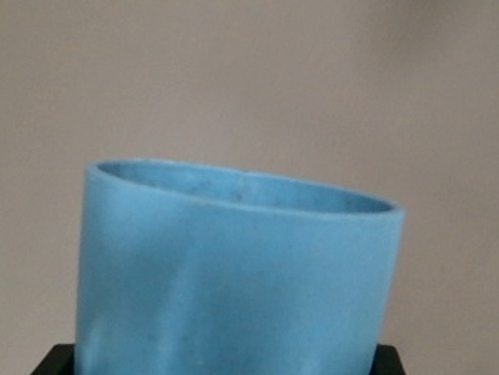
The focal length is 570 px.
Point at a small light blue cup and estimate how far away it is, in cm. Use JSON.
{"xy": [232, 294], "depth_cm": 10.6}
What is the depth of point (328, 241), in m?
0.108
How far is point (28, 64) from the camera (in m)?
0.443
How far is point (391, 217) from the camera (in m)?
0.172
